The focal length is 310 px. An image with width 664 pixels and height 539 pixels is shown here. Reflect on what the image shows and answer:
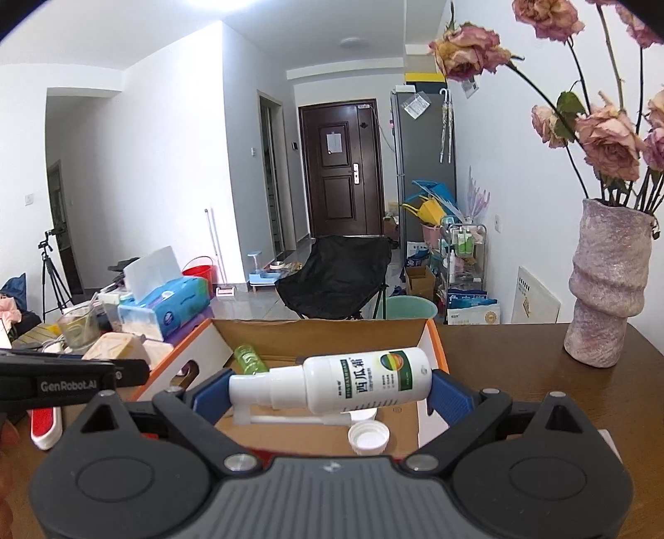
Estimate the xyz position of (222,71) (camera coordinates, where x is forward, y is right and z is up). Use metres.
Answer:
(2.063, -0.988, 2.025)

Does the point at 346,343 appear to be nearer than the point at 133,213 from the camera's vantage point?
Yes

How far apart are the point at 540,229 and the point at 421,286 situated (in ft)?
3.749

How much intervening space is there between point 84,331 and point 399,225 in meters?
2.844

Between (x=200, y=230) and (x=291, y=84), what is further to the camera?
(x=291, y=84)

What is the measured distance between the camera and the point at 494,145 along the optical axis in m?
1.414

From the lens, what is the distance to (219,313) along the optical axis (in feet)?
8.200

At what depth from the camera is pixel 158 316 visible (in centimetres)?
38.8

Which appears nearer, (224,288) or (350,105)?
(224,288)

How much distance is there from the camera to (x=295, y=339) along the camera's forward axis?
1.440 ft

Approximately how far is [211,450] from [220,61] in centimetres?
307.6

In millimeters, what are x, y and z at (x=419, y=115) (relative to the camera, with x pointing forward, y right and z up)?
(2378, 780, 1673)

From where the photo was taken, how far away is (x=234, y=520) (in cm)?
3.9

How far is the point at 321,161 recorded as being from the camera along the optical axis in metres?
4.328

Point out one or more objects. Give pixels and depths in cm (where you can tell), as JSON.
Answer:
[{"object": "white spray bottle", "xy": [352, 383], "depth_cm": 12.3}, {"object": "white cap", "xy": [368, 437], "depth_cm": 29.1}, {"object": "green bottle", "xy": [249, 358], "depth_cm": 41.1}, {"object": "rough pink vase", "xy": [606, 290]}]

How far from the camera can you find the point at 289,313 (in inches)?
93.98

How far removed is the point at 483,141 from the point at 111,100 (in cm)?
373.4

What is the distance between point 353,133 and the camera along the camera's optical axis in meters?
4.074
